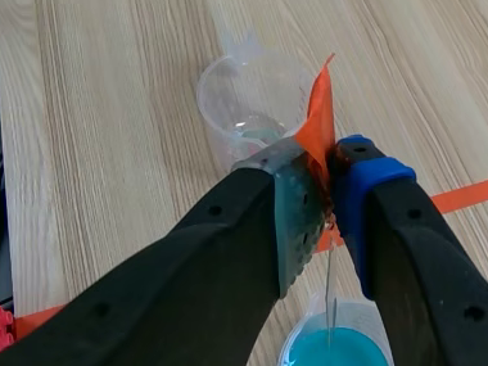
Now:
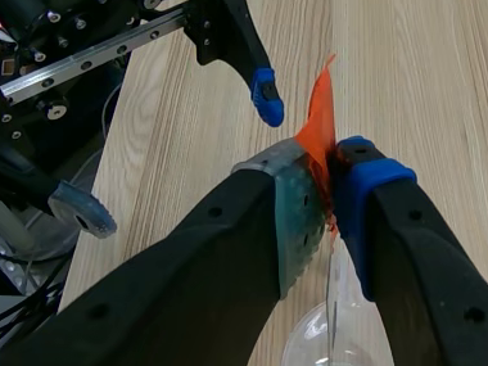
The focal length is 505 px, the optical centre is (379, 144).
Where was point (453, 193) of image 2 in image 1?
[314, 0]
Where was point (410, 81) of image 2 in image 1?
out of view
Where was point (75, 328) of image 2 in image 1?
on the gripper
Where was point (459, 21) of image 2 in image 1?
out of view
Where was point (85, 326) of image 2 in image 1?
on the gripper
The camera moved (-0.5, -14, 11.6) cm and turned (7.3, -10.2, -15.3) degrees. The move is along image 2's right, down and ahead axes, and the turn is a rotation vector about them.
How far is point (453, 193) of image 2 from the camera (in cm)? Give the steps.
Same point in image 1: (314, 0)
Lens distortion: small
With the camera's turn undone = (314, 0) rotated by (-7.3, 10.2, 15.3) degrees = (435, 67)
Shift in y = 67 - 193 = -126 px
Pixels from centre = 67 - 144 = -77 px
Depth = (focal length * move down - pixels from centre * move ahead) / shift = (505 * (-14) - (-77) * 11.6) / (-126) = (-7070 - (-893.2)) / (-126) = -6176.8 / (-126) = 49.0 cm
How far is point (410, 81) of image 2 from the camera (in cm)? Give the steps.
Same point in image 1: out of view, so can't triangulate
Estimated depth: about 55.5 cm
